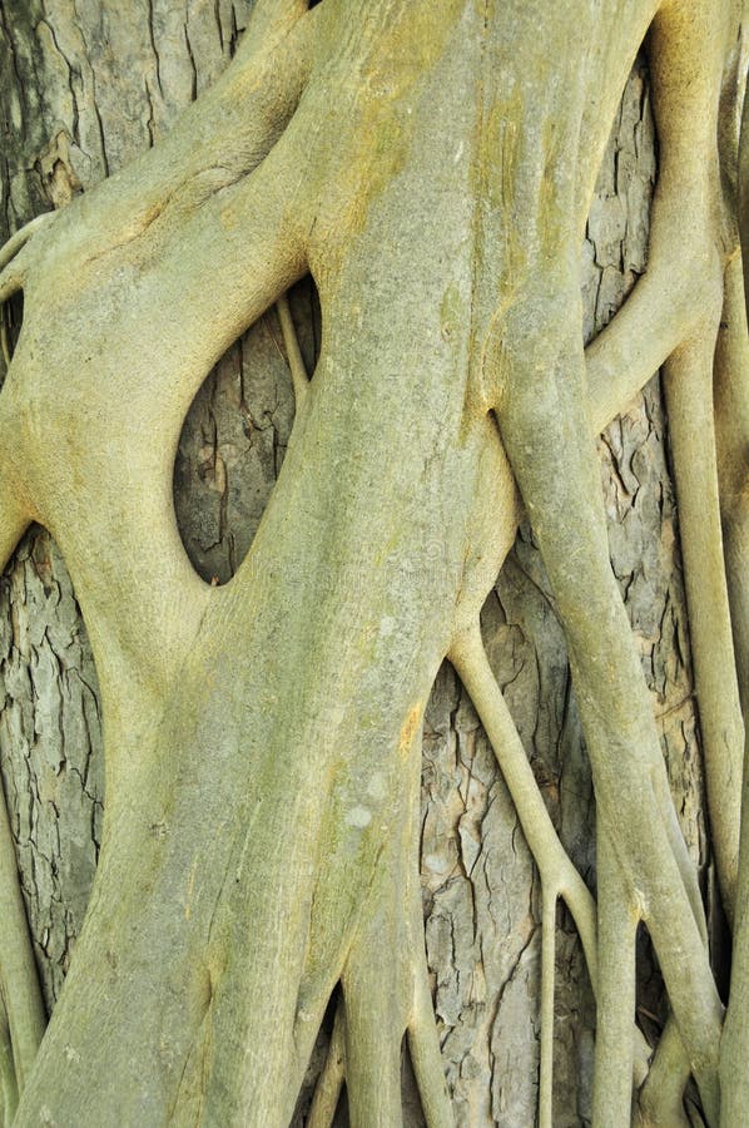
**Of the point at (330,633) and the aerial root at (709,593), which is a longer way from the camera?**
The aerial root at (709,593) is more distant.

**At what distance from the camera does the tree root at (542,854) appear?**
Somewhere near 1.28 m.

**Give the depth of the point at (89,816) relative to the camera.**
Maybe 1.29 m.

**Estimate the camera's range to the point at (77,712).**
It's about 1.29 m away.

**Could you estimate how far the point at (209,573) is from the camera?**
The point at (209,573) sits about 1.25 m away.

